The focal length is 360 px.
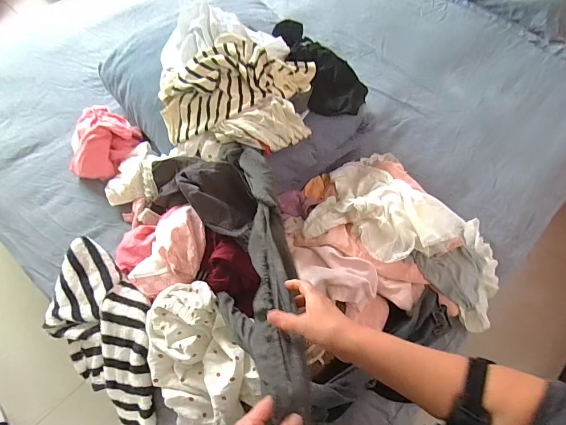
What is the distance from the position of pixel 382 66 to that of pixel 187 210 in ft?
3.100

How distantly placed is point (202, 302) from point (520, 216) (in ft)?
3.182

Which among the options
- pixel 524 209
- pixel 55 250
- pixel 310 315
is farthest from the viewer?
pixel 524 209

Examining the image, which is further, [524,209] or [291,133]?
[524,209]

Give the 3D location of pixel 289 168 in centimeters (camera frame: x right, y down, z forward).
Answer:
(2.0, -11.7, 99.2)

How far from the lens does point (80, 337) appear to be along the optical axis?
811 millimetres

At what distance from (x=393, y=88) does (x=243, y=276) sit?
90.8 centimetres

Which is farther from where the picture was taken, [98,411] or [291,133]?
[98,411]

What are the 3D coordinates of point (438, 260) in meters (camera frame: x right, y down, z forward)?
(0.405, 0.126, 0.919)

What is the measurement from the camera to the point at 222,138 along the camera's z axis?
0.915m

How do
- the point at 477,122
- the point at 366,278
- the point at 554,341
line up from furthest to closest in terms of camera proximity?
the point at 554,341, the point at 477,122, the point at 366,278

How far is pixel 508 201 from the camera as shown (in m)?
1.103

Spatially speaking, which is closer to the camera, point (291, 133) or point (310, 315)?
point (310, 315)

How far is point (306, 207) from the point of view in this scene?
103.0 cm

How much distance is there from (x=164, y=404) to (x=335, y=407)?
0.378 meters

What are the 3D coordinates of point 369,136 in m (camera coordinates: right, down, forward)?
(0.285, -0.246, 1.189)

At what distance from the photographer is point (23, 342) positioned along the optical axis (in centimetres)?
136.3

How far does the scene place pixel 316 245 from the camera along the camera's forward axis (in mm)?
905

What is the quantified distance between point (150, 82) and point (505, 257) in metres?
1.163

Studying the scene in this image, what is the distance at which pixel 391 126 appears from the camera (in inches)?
48.50

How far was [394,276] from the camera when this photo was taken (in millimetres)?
903

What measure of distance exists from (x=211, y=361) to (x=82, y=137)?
75.5 cm

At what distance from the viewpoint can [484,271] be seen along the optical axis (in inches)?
37.04
